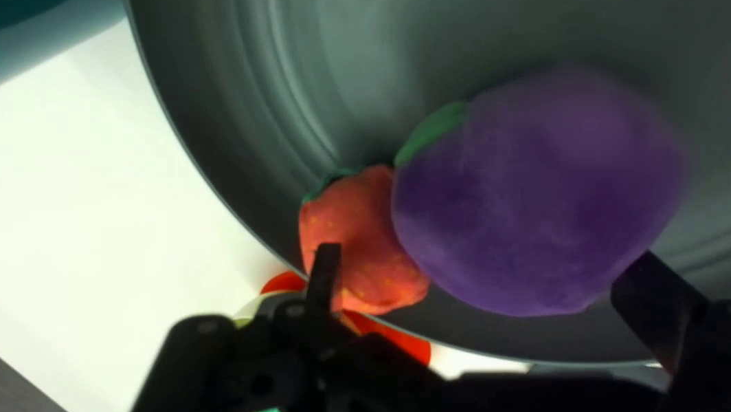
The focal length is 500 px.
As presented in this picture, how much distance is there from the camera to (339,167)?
20.8 cm

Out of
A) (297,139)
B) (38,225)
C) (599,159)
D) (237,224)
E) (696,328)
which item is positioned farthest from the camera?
(38,225)

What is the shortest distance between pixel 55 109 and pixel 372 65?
6.40 inches

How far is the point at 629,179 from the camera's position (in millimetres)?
137

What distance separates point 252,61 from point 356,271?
87 millimetres

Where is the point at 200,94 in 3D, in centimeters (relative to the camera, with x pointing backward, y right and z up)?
(-18.5, -6.0, 4.1)

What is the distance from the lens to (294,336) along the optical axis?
4.26 inches

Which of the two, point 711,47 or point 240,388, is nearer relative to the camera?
point 240,388

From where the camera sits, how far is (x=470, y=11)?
0.162 meters

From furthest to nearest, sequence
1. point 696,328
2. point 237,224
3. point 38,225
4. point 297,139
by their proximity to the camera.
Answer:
point 38,225 → point 237,224 → point 297,139 → point 696,328

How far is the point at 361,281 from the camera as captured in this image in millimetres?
169

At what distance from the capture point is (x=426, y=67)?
17.6cm

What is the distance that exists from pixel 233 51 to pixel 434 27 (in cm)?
7.3

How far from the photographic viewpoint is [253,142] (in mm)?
200

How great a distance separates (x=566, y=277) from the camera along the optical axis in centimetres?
14.1

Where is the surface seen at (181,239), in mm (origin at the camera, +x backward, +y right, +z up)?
(-277, -100, -18)

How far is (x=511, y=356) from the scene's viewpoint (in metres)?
0.204

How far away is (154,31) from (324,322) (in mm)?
117

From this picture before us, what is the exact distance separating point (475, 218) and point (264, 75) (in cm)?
9.8

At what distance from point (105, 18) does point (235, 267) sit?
0.475 feet

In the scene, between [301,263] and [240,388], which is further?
[301,263]

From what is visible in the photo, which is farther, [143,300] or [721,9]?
[143,300]

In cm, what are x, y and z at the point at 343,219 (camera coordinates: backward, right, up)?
(-17.1, -0.7, -0.5)
